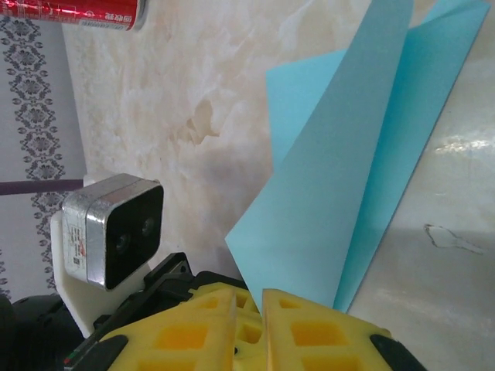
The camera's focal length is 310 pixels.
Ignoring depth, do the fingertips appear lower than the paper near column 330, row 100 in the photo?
yes
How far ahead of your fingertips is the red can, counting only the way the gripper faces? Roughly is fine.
21 cm
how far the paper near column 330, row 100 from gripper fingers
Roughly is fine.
7 cm
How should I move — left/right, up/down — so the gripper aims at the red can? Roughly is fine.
left 11 cm, then up 9 cm
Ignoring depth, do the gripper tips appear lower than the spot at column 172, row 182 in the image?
yes
